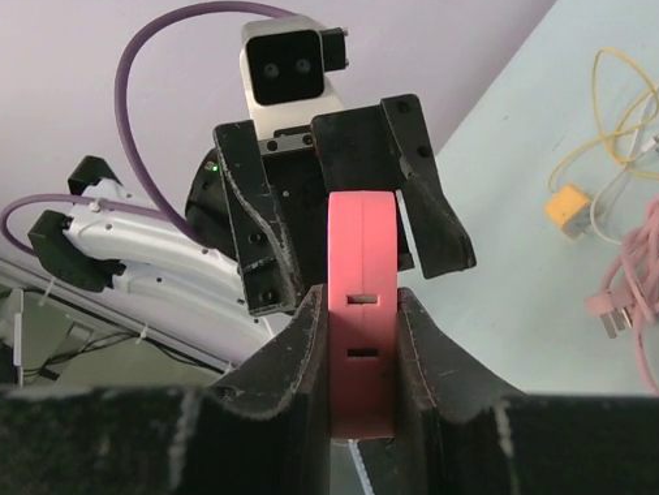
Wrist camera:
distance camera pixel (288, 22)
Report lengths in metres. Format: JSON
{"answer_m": 0.286}
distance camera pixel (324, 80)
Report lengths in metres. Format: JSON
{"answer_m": 0.308}
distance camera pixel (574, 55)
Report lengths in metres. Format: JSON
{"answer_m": 0.666}
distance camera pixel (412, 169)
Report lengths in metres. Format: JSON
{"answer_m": 0.248}
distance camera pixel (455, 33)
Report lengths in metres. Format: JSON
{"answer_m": 0.807}
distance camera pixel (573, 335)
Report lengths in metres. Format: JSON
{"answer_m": 0.450}
